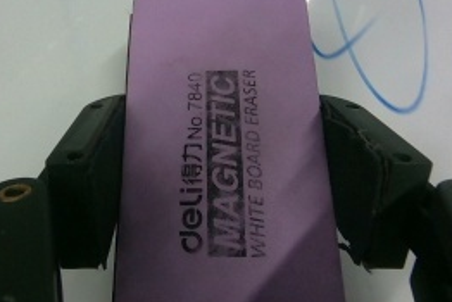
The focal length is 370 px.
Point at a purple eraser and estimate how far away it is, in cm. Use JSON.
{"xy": [226, 239], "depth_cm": 7.5}
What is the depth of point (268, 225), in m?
0.075
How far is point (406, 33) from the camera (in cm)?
12.4
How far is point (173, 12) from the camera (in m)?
0.093
